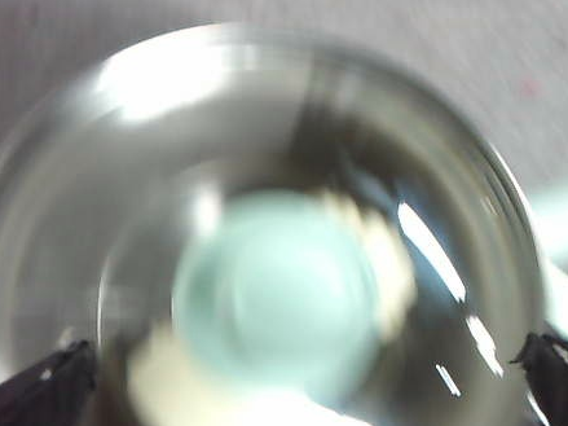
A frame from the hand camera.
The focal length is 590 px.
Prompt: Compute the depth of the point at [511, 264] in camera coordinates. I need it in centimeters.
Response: approximately 16.6 centimeters

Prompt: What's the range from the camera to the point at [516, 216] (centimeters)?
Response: approximately 16.7 centimeters

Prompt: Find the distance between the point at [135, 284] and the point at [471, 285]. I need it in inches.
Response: approximately 4.3 inches

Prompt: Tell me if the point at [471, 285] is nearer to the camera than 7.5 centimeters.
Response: no

